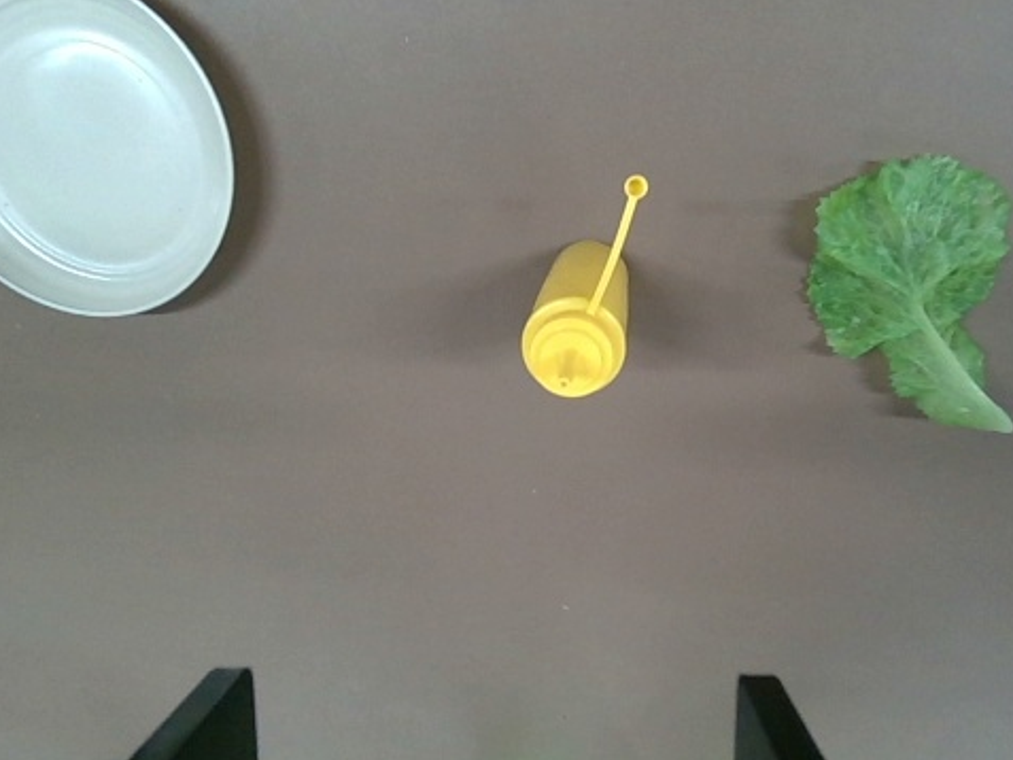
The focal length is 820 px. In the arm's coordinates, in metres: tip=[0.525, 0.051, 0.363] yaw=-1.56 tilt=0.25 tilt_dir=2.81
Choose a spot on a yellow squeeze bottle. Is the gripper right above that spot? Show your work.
Yellow squeeze bottle: pixel (572, 334)
Where the gripper would land: (568, 366)
Error right in the picture ≈ 0.001 m
Error up in the picture ≈ 0.014 m
Picture right, in the arm's axes = (cos(yaw), sin(yaw)) = (cos(-1.56), sin(-1.56)) = (0.011, -1.000)
Picture up, in the arm's axes = (-sin(yaw), cos(yaw)) = (1.000, 0.011)
Move = error right × picture right + error up × picture up = 0.001 × (0.011, -1.000) + 0.014 × (1.000, 0.011) = (0.014, -0.001) m
Target = tip + move = (0.525, 0.051) + (0.014, -0.001) = (0.539, 0.050) m
Length of the move = √(0.014² + (-0.001)²) = 0.014 m
Lined up (within 0.02 m)? 0.014 < 0.02, so yes
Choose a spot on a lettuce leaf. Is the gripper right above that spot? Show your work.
Lettuce leaf: pixel (914, 285)
Where the gripper would land: (568, 366)
Error right in the picture ≈ 0.188 m
Error up in the picture ≈ 0.011 m
Picture right, in the arm's axes = (cos(yaw), sin(yaw)) = (cos(-1.56), sin(-1.56)) = (0.011, -1.000)
Picture up, in the arm's axes = (-sin(yaw), cos(yaw)) = (1.000, 0.011)
Move = error right × picture right + error up × picture up = 0.188 × (0.011, -1.000) + 0.011 × (1.000, 0.011) = (0.013, -0.188) m
Target = tip + move = (0.525, 0.051) + (0.013, -0.188) = (0.538, -0.137) m
Length of the move = √(0.013² + (-0.188)²) = 0.188 m
Lined up (within 0.02 m)? 0.188 ≥ 0.02, so no
